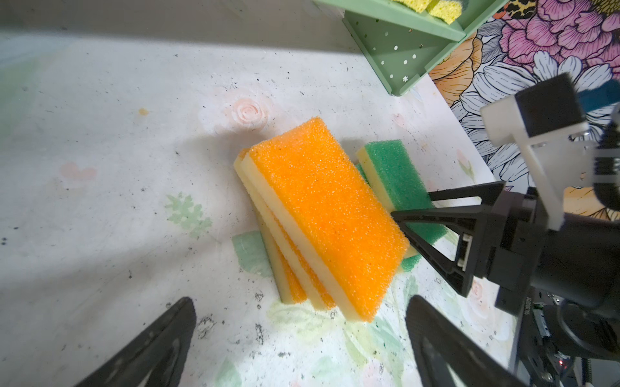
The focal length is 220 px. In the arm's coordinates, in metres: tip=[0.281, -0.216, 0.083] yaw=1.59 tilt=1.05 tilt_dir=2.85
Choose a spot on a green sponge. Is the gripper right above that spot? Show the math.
Green sponge: pixel (396, 174)
Where the gripper would land: (248, 314)
Error right in the picture ≈ 0.132 m
Error up in the picture ≈ 0.120 m
Picture right, in the arm's axes = (cos(yaw), sin(yaw)) = (cos(1.59), sin(1.59)) = (-0.019, 1.000)
Picture up, in the arm's axes = (-sin(yaw), cos(yaw)) = (-1.000, -0.019)
Move = error right × picture right + error up × picture up = 0.132 × (-0.019, 1.000) + 0.120 × (-1.000, -0.019) = (-0.123, 0.130) m
Goal = tip + move = (0.281, -0.216) + (-0.123, 0.130) = (0.158, -0.086) m
Length of the move = √((-0.123)² + 0.130²) = 0.179 m
Lined up (within 0.02 m)? 0.179 ≥ 0.02, so no
